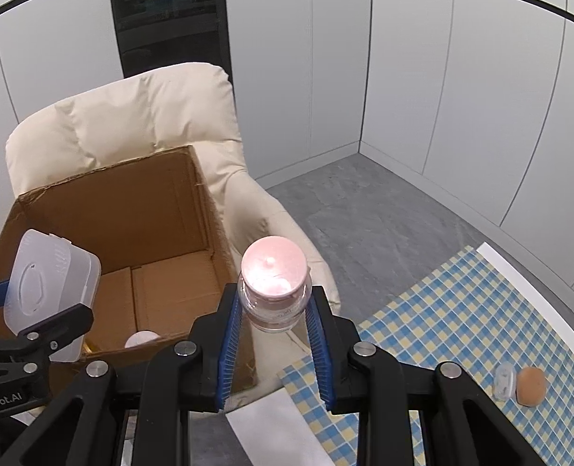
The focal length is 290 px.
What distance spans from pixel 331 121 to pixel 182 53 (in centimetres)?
82.5

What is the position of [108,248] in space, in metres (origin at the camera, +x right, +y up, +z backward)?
(-0.304, -0.029, -0.430)

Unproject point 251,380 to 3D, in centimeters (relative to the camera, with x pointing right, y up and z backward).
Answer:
(-4.3, -19.2, -34.2)

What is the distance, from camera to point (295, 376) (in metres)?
0.334

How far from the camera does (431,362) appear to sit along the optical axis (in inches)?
13.22

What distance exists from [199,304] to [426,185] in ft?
4.155

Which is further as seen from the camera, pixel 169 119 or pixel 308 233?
pixel 308 233

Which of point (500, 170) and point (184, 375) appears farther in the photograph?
point (500, 170)

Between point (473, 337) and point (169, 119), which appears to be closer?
point (473, 337)

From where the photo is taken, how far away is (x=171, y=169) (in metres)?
0.389

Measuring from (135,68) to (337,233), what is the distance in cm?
95.8

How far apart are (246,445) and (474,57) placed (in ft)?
4.353

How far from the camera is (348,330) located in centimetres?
9.4

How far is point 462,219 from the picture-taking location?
1215 mm

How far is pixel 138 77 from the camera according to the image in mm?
481

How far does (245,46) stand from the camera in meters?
0.878

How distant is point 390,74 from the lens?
47.01 inches

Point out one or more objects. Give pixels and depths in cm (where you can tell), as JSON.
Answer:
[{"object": "clear pink-capped bottle", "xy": [275, 287]}, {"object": "checked tabletop", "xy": [458, 322], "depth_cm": 37.5}]
